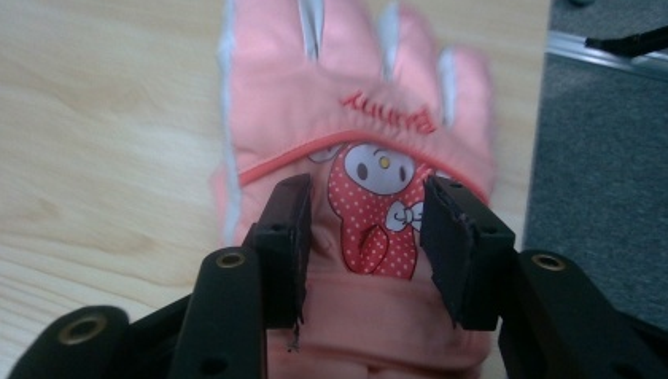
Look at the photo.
So how far away from us is the point at x=509, y=220 in this picture?
Answer: About 13.8 cm
Taking depth into account, what's the distance between the point at x=479, y=163 and the point at x=247, y=144?
Answer: About 8.4 cm
Find the distance between the point at x=463, y=118 and the point at x=452, y=125.
Answer: About 0.6 cm
What's nearer the camera in this picture, the point at x=198, y=212 or the point at x=69, y=61?
Answer: The point at x=198, y=212
does the point at x=479, y=163 sit further than 17 cm away from the lens
True or false?
Answer: False
Range to the point at x=452, y=125?
Answer: About 13.6 cm
What's the range from the camera to the point at x=247, y=144?
Answer: About 12.4 cm
